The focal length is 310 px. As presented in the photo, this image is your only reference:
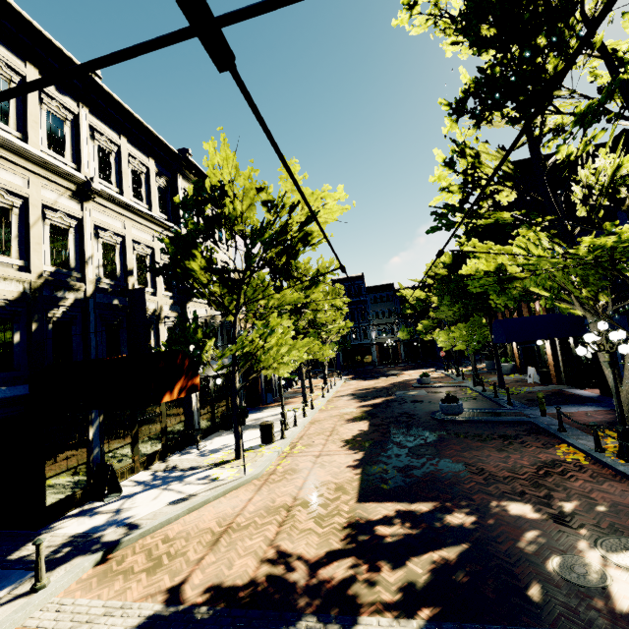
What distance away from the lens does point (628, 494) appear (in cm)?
703

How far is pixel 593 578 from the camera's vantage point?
489cm

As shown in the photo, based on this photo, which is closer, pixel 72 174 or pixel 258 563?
pixel 258 563

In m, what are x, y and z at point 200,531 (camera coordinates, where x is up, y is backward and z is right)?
(-5.15, -7.48, -2.70)

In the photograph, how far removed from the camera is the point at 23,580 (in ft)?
20.2

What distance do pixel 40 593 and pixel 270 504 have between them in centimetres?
465

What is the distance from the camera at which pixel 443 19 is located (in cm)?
1138

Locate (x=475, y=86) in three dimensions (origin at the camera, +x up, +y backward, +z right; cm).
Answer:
(787, -1088, 556)

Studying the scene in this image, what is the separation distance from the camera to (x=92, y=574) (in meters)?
6.33

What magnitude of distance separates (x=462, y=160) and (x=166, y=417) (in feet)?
52.5

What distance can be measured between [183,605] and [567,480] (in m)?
9.04

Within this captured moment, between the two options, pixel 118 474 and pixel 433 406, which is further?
pixel 433 406

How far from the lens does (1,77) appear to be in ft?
28.8

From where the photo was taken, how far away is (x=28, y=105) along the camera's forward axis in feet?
30.4

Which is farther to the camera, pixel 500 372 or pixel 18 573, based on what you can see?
pixel 500 372

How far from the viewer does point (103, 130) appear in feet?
39.0

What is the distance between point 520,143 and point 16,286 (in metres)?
18.1

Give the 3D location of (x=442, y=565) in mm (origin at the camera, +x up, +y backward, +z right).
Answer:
(-4407, -5520, 2251)

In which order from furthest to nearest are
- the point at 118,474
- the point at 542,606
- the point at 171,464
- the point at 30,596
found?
the point at 171,464 → the point at 118,474 → the point at 30,596 → the point at 542,606

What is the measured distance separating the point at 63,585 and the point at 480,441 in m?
12.0

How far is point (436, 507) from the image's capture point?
7.36 meters

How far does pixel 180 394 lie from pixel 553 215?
1294 cm

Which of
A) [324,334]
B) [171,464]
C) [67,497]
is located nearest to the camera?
[67,497]
